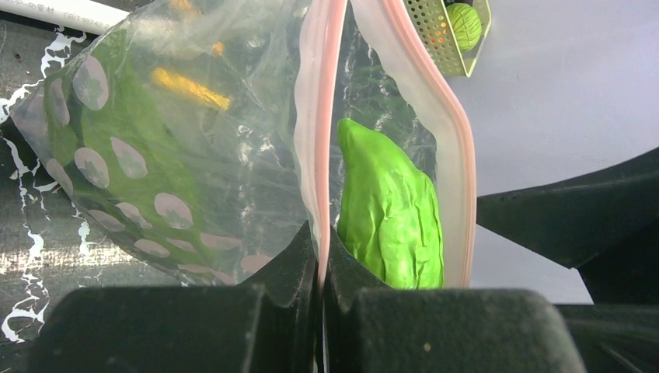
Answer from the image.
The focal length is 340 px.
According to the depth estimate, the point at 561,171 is 67.6 centimeters from the camera.
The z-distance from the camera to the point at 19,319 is 26.9 centimeters.
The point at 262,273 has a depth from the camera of 8.9 centimeters.
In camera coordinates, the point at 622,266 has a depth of 17.1 centimeters.
